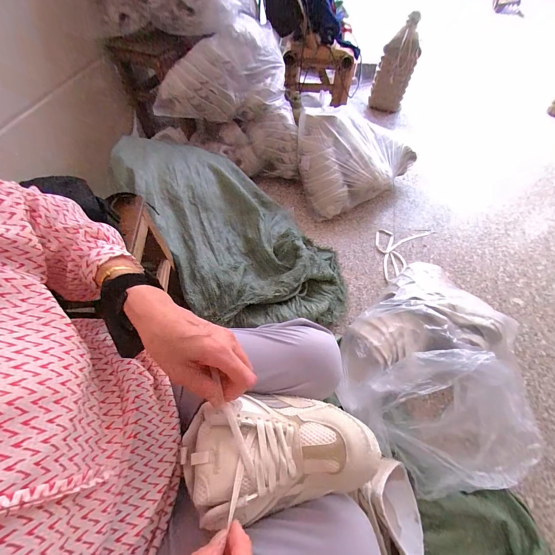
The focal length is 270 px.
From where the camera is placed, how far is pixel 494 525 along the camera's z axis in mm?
568

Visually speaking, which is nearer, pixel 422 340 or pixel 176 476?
pixel 176 476

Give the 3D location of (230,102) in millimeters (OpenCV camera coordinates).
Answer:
(-161, -611, 932)

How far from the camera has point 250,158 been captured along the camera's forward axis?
110.4cm

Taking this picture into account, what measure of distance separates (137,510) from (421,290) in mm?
747

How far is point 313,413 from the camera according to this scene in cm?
32.0

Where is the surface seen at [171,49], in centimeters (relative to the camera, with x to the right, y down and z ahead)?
(-33.2, -72.0, 84.6)

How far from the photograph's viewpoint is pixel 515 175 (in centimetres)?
123.7

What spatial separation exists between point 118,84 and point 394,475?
1.492 m

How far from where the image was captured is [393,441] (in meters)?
0.616

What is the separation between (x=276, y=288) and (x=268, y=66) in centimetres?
78.8

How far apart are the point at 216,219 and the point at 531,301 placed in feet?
3.571

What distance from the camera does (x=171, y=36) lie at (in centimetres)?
81.7

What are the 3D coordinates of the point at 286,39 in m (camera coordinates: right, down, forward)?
(0.041, -0.992, 1.115)

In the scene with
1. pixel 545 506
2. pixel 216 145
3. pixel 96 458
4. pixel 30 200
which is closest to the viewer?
pixel 96 458

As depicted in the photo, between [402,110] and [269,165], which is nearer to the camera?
[269,165]

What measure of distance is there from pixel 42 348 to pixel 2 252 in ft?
0.348

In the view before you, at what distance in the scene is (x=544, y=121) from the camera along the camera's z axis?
1.478 m

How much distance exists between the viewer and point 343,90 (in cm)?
125.0

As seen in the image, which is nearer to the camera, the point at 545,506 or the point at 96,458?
the point at 96,458

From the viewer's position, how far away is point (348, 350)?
2.345ft

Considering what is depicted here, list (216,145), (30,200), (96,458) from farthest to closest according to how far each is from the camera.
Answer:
1. (216,145)
2. (30,200)
3. (96,458)

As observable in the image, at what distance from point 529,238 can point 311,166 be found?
0.896m
